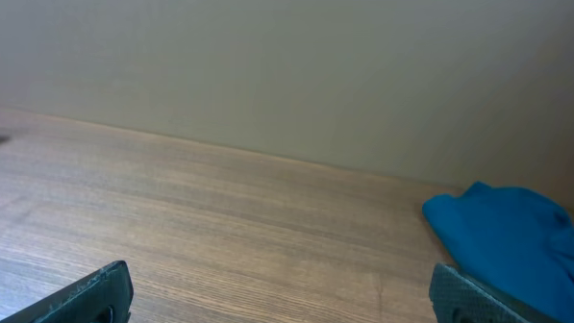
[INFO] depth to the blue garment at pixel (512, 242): 41.3 cm
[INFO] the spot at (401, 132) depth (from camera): 57.4 cm
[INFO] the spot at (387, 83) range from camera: 54.2 cm
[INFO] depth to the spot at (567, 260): 39.1 cm
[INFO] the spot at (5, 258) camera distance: 32.9 cm
